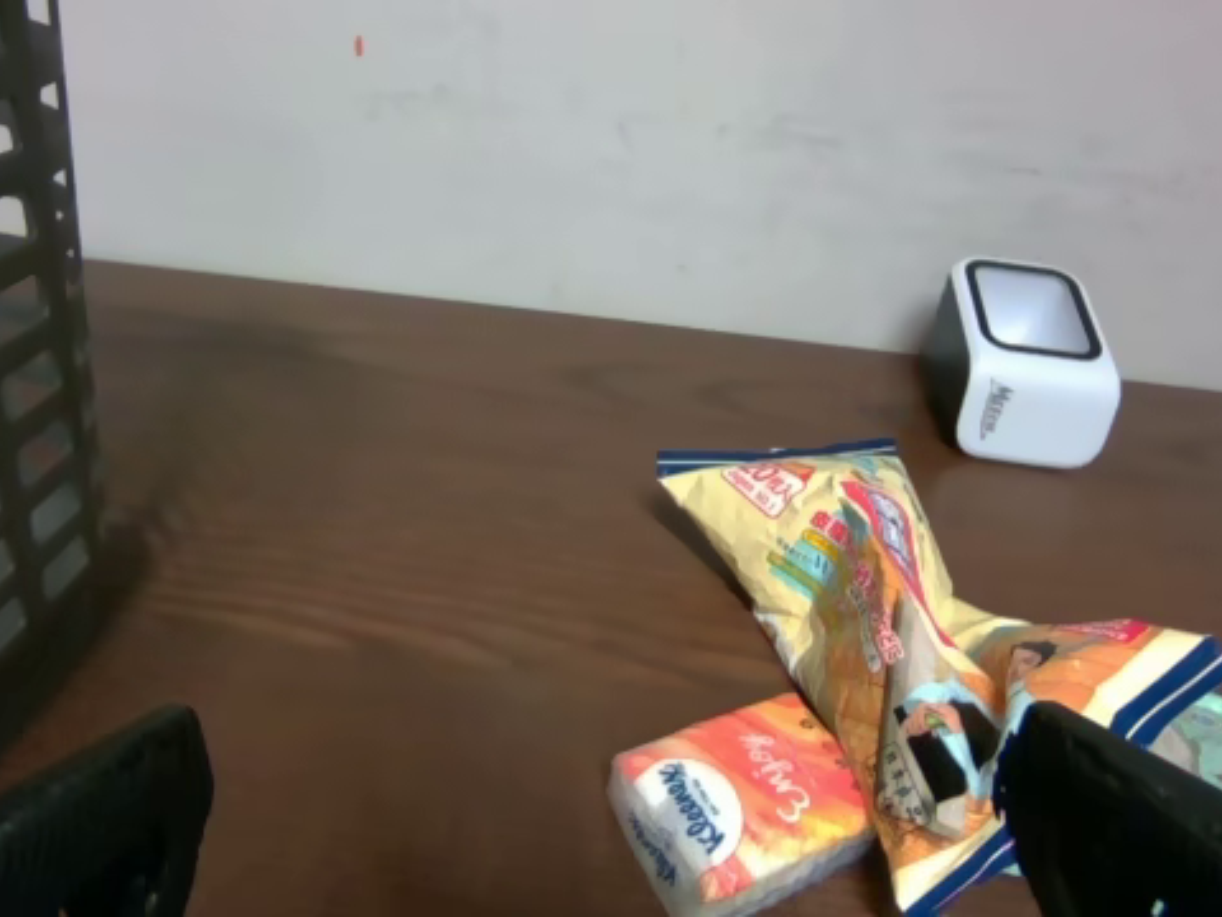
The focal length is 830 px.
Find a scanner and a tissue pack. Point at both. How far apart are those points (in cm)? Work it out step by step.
Scanner: at (1029, 362), depth ≈ 46.1 cm
Tissue pack: at (759, 796), depth ≈ 24.2 cm
Difference across the image ≈ 24.7 cm
Depth difference = 46.1 - 24.2 = 21.9 cm
Distance = sqrt(difference across the image^2 + depth difference^2) = sqrt(24.7^2 + 21.9^2) = 33.0 cm
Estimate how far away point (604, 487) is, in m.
0.43
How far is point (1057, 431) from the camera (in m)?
0.48
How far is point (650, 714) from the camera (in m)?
0.30
